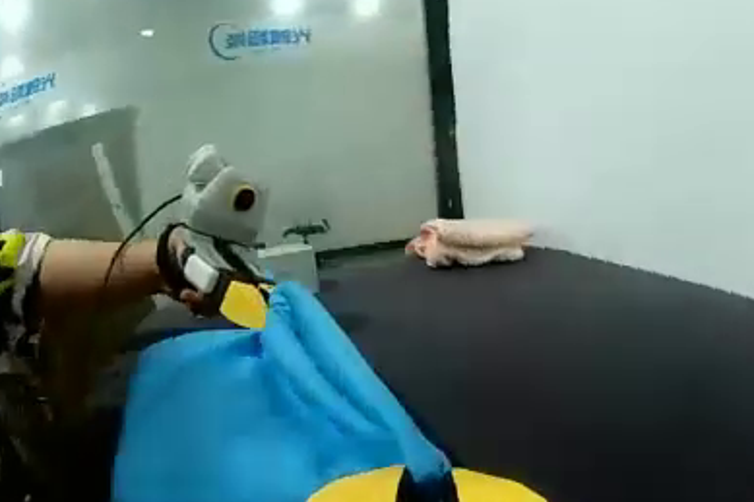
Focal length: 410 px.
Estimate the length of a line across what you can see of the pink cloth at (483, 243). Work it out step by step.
True size ≈ 21.4 cm
Edges: (409, 243), (528, 243)
Size in the image = 528 - 409 = 119 px
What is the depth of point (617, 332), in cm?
34.7
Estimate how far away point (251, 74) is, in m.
0.776
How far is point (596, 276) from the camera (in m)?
0.538
